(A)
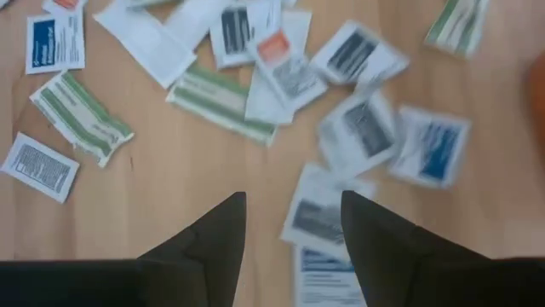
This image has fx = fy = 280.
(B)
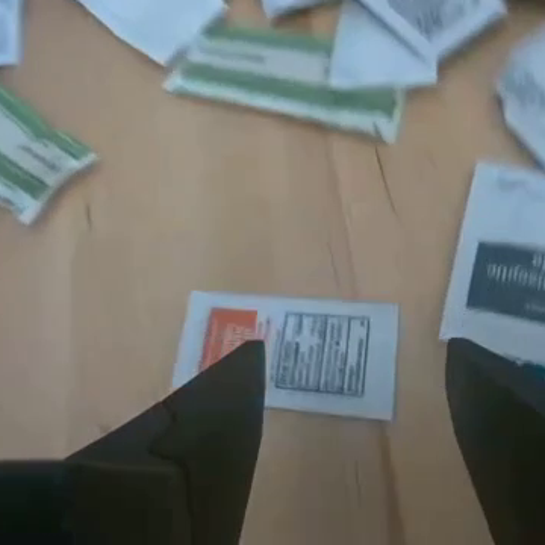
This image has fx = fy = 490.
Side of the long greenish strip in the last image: right.
